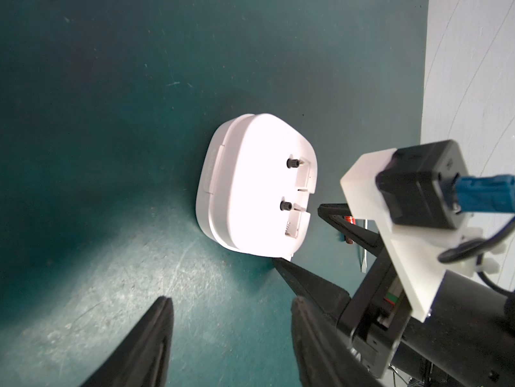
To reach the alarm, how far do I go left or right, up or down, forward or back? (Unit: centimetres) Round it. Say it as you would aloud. Right: one centimetre, up: three centimetres and forward: five centimetres.
